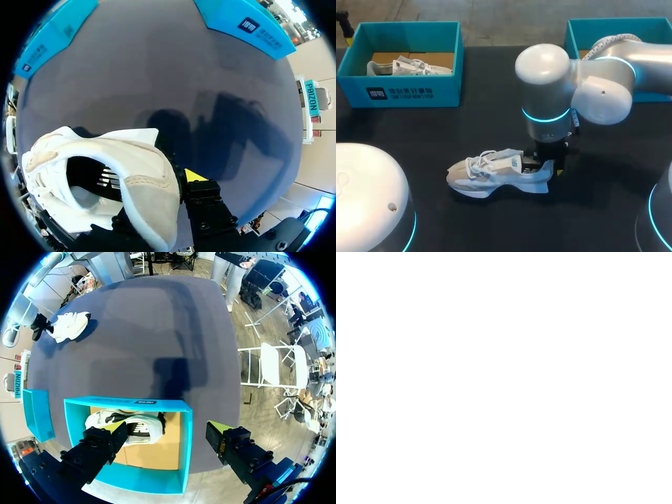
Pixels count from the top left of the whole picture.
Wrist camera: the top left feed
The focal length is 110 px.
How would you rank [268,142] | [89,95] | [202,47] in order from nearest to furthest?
[89,95] < [202,47] < [268,142]

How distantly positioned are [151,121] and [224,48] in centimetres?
25.4

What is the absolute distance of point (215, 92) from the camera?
197mm

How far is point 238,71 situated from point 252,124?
0.434 feet

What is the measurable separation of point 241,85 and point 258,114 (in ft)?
0.271

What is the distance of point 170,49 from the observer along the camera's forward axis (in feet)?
0.595

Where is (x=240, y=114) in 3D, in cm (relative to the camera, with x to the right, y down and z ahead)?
(13.9, -3.2, 20.7)

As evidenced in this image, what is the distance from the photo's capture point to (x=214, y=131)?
0.644 feet

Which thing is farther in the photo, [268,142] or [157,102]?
[268,142]

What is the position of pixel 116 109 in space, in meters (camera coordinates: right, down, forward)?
(-0.101, -0.034, 0.167)

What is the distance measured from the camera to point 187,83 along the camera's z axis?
0.615 feet

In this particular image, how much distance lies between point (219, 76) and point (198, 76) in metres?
0.051

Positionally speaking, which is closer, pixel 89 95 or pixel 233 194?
pixel 89 95

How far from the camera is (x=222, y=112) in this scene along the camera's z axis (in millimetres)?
199

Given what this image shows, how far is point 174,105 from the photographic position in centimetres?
18.4

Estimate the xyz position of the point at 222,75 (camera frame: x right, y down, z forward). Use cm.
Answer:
(10.1, -11.5, 20.0)

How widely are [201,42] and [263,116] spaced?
0.240 meters

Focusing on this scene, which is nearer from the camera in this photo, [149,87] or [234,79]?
[149,87]

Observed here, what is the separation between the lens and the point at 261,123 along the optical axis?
220mm

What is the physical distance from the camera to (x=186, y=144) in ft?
0.616

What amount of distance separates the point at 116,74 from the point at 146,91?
0.071 m

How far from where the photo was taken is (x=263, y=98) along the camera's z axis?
224 millimetres

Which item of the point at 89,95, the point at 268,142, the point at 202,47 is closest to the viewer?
the point at 89,95
